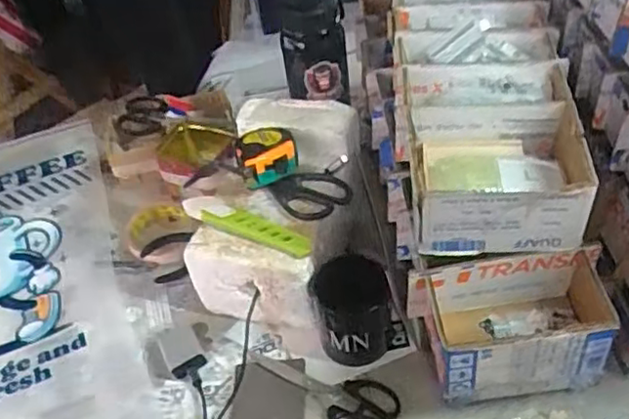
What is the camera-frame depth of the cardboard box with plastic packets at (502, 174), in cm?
61.9
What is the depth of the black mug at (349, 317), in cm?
68.9
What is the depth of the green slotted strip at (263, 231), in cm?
69.1
